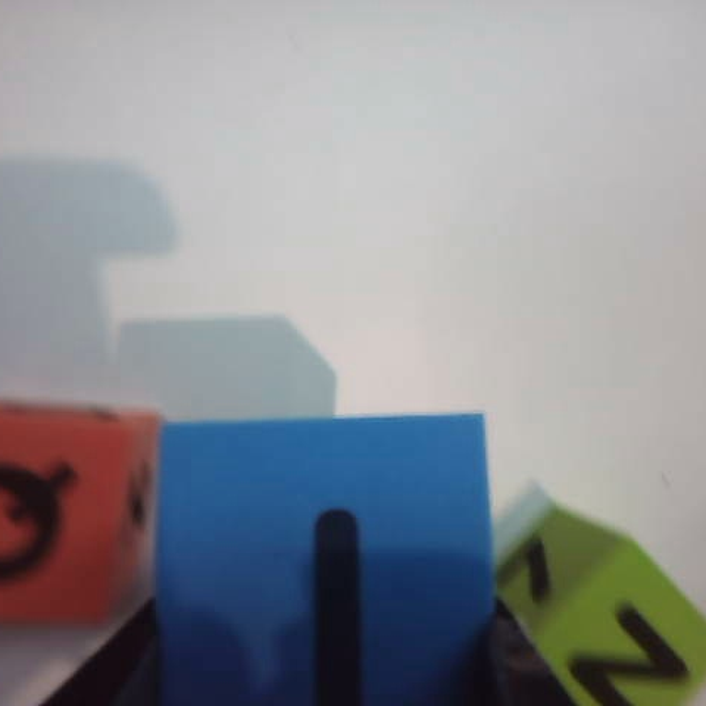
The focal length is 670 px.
Input: From fingertips to the blue block at 256,618, what's the distance?
Output: It's 1.1 cm.
Input: How far must the end effector move forward until its tips are level with the orange block at 31,496?
Output: 5.8 cm more.
Input: Sideways, where's the orange block at 31,496 compared to the fingertips?
Output: Looks like 7.7 cm to the left.
